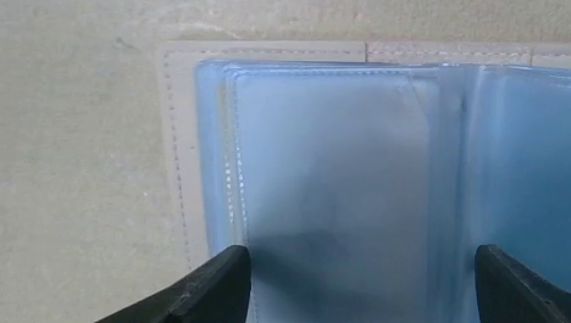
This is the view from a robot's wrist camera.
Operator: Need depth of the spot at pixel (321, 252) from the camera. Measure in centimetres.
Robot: roughly 15.6 centimetres
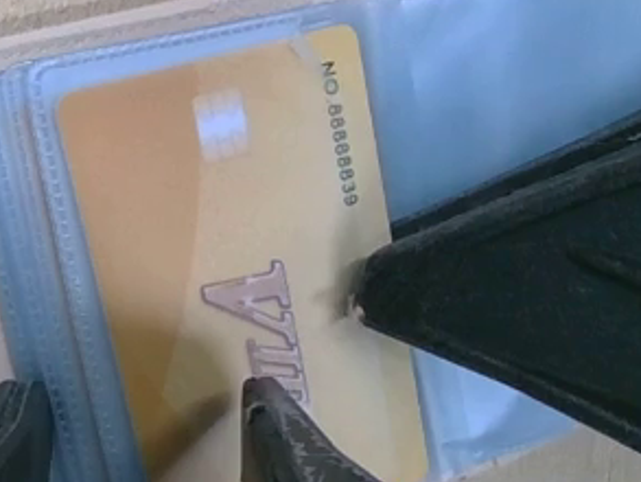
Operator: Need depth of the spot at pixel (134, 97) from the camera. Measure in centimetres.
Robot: roughly 14.3 centimetres
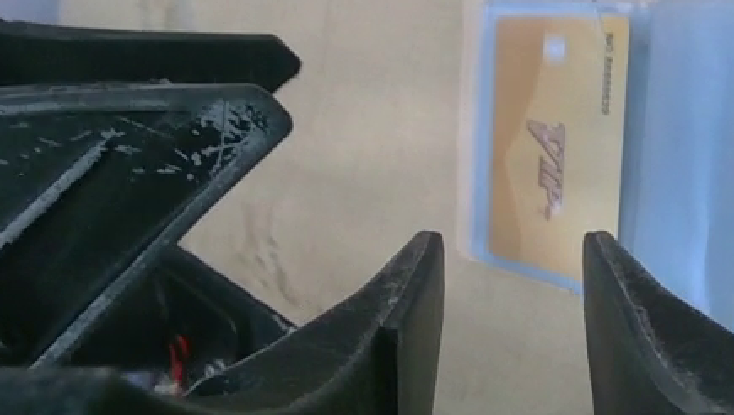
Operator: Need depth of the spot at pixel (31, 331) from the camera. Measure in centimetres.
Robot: roughly 17.4 centimetres
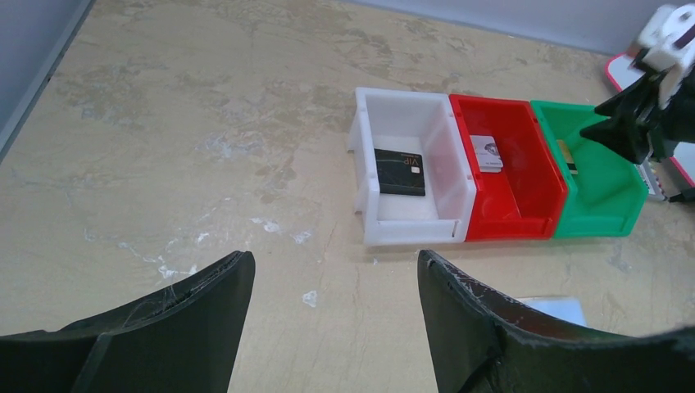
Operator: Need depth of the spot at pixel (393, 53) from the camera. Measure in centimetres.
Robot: roughly 58.1 centimetres
